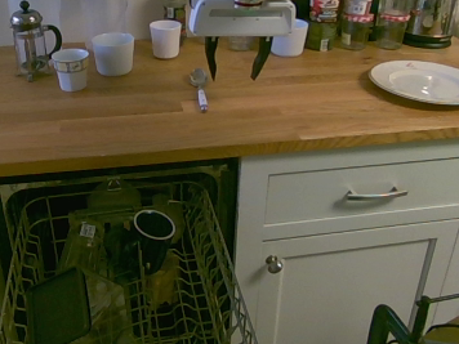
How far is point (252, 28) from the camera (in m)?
0.971
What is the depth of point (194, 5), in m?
0.945
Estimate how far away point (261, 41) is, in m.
0.996
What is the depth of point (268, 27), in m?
0.975
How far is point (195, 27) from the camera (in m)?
0.951
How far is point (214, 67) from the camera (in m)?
1.008
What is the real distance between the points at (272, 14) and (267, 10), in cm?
1.4
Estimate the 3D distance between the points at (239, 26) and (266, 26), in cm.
5.3
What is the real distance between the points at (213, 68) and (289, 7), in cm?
18.5
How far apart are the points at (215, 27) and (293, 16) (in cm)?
14.7
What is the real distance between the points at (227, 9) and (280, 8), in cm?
10.0
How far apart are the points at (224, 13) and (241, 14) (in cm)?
3.2
